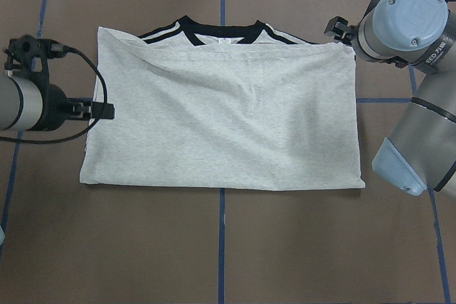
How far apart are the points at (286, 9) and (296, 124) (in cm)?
28.7
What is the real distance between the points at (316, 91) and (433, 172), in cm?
39.0
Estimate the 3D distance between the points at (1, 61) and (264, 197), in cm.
62.7
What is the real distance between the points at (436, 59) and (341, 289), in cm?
43.0
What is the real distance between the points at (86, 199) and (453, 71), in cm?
64.5
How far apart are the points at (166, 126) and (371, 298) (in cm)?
49.5
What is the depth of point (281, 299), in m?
0.764
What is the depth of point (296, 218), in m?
0.815
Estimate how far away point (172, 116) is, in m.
0.881
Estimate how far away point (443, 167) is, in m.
0.537
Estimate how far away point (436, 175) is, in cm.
54.4
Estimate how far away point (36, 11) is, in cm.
97.3
